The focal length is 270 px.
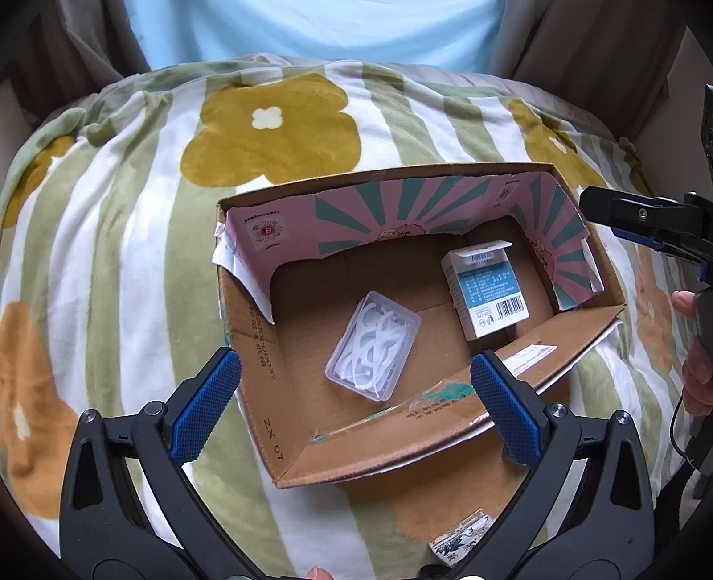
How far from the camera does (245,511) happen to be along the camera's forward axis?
0.542 ft

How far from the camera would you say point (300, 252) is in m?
0.227

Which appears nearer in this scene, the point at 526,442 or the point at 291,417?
the point at 526,442

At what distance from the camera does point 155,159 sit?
0.787 ft

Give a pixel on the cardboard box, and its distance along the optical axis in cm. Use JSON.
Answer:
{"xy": [268, 402], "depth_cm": 15.2}

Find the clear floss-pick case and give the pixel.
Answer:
[373, 350]

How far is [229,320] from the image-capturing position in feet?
0.460

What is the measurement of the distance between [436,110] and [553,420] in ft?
1.413

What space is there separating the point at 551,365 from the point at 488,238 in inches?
6.74

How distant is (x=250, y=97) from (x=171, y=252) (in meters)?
0.252

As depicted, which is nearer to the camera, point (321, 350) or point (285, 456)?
point (285, 456)

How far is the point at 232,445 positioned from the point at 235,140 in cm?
32.2

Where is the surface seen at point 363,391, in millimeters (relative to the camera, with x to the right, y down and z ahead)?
(5, 80, 207)

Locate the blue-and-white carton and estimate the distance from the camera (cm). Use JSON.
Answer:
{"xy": [488, 288], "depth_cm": 23.8}

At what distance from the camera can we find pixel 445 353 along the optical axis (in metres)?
0.232

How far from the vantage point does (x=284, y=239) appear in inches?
8.05

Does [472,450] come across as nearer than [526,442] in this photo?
No

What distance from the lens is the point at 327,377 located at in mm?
214

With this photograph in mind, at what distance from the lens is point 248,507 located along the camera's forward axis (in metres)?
0.167

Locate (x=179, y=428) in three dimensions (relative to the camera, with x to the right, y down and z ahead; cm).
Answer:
(-5.6, 4.3, 6.5)
